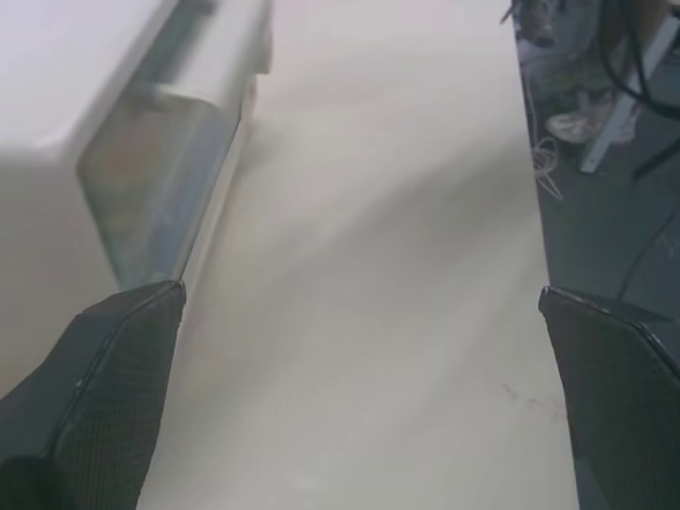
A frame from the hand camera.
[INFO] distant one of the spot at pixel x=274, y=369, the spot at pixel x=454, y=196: The spot at pixel x=454, y=196.
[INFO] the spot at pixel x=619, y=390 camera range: 7.6 centimeters.
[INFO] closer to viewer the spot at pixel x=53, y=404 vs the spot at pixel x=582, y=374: The spot at pixel x=53, y=404.
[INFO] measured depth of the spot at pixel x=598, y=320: 8.3 centimeters.
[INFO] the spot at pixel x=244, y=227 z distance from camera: 37.7 centimeters.
